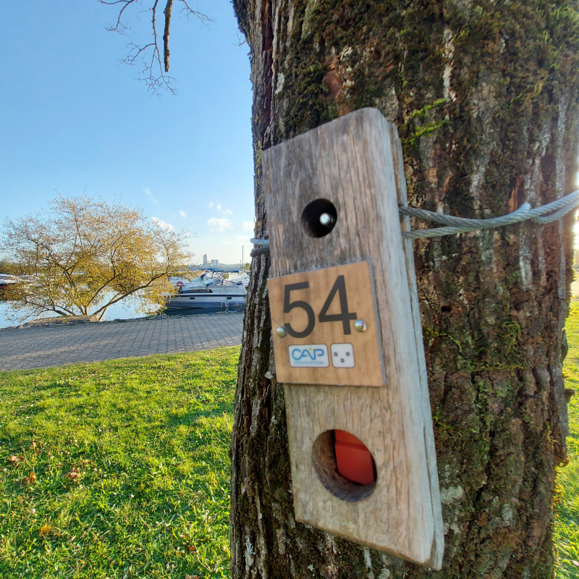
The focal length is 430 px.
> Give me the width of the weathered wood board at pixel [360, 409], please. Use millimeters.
87 millimeters, roughly.
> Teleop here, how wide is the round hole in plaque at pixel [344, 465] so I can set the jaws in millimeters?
53 millimeters wide.
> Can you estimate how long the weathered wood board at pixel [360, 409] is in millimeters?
I'd say 262 millimeters.
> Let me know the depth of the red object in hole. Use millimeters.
Close to 290 millimeters.
